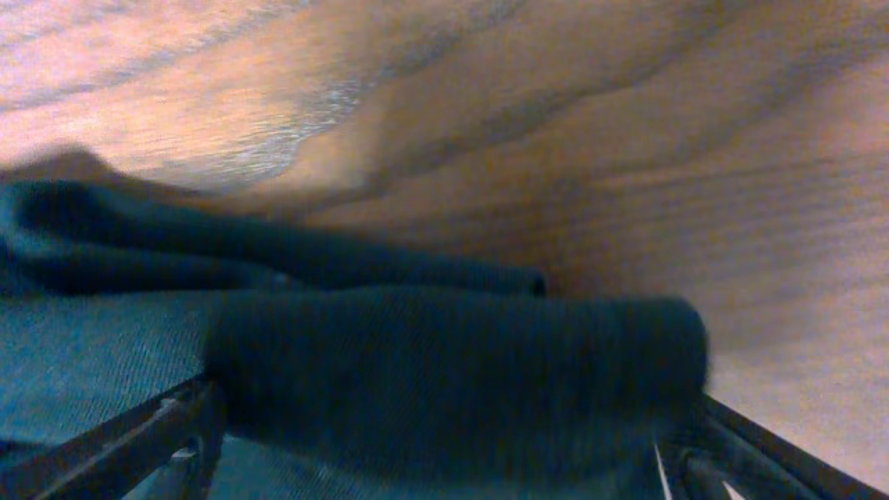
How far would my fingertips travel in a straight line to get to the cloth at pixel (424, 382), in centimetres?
0.9
